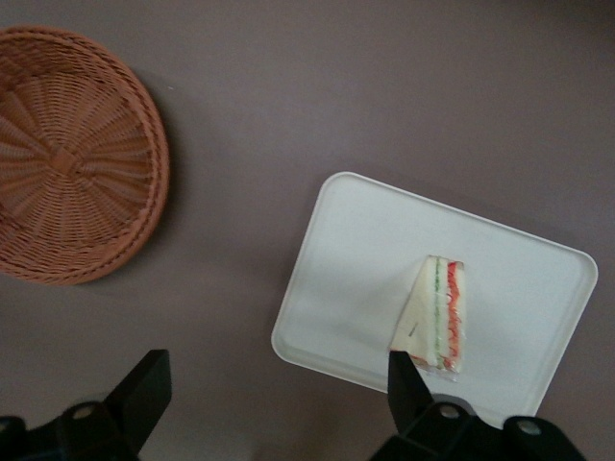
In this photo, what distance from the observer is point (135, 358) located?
51.4 centimetres

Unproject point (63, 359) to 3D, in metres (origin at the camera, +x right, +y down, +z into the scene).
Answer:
(-0.343, 0.173, 0.516)

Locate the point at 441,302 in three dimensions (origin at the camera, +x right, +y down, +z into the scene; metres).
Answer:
(0.162, 0.082, 0.460)

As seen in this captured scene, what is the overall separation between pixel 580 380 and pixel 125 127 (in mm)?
685

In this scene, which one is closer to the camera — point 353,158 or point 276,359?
point 353,158

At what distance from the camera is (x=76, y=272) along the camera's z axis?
440 mm

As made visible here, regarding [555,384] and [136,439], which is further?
[555,384]

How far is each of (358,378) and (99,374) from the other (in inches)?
14.24

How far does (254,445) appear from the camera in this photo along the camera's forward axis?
52.8cm

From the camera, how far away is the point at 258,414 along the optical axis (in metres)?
0.522

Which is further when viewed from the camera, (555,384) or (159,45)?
(555,384)

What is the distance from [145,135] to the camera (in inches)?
17.88

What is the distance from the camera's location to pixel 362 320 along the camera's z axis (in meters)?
0.499

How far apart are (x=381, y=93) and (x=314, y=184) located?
5.50 inches

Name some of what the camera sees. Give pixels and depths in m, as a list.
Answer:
- basket [67, 154]: 0.462 m
- tray [356, 259]: 0.488 m

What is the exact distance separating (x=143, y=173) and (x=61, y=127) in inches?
4.57

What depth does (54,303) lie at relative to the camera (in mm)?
505

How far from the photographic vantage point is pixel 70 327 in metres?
0.509
